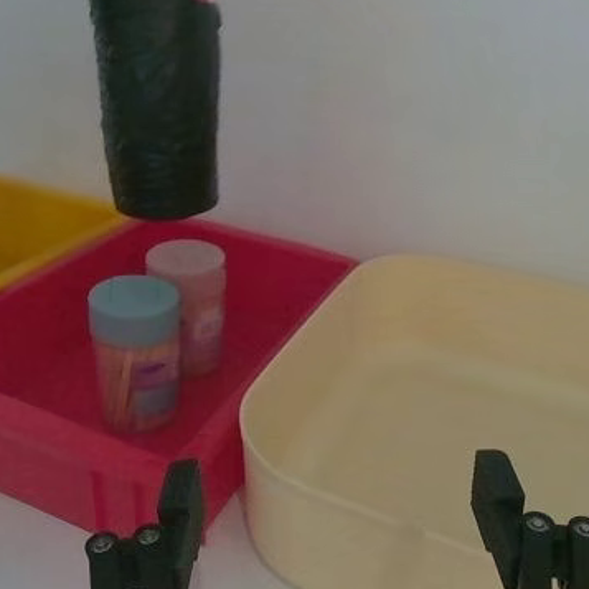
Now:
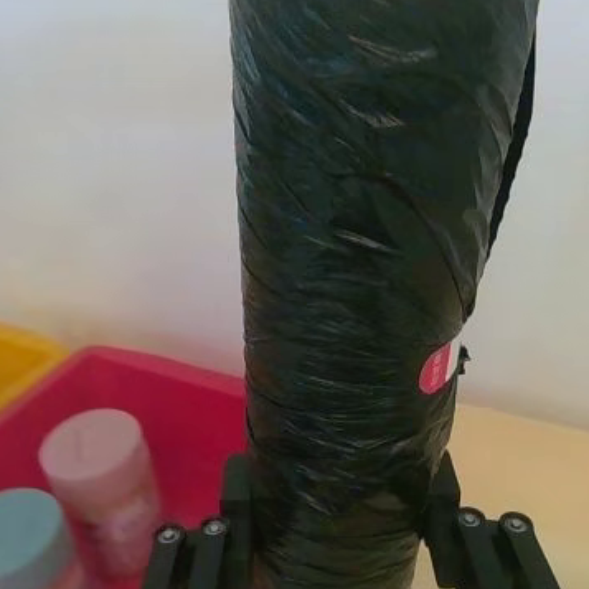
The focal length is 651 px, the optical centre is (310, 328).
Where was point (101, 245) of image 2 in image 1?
hidden
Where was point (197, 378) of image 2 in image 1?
[240, 243]
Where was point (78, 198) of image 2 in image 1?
hidden
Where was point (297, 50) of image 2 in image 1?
moved
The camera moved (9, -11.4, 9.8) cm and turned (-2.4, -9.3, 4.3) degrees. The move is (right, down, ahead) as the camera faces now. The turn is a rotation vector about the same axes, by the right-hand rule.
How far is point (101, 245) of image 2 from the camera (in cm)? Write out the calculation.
Match in image 1: hidden, so can't triangulate
Depth by eye ≈ 45.6 cm
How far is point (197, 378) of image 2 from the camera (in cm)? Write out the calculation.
Match in image 1: (240, 243)
Lens distortion: small
Corrected for the turn = (240, 243) rotated by (2.4, 9.3, -4.3) degrees = (339, 217)
Shift in y = 217 - 378 = -161 px
Pixels from centre = 217 - 328 = -111 px
Depth = (focal length × move down - pixels from centre × move ahead) / shift = (651 × (-11.4) - (-111) × 9.8) / (-161) = (-7421.4 - (-1087.8)) / (-161) = -6333.6 / (-161) = 39.3 cm
